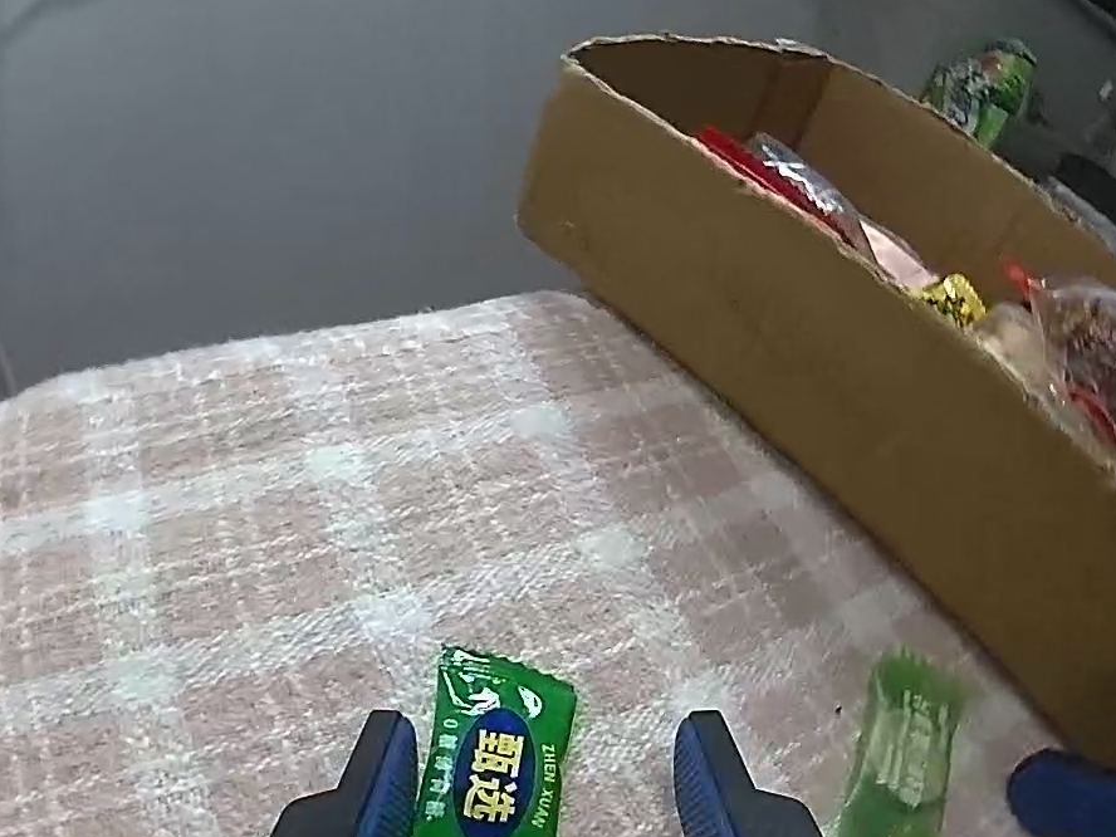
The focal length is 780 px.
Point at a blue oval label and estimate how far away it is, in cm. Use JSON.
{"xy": [494, 777], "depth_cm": 11.9}
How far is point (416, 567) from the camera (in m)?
0.15
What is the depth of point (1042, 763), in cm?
13.5
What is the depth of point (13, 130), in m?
0.37
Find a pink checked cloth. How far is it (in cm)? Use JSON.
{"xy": [47, 647], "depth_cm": 11.6}
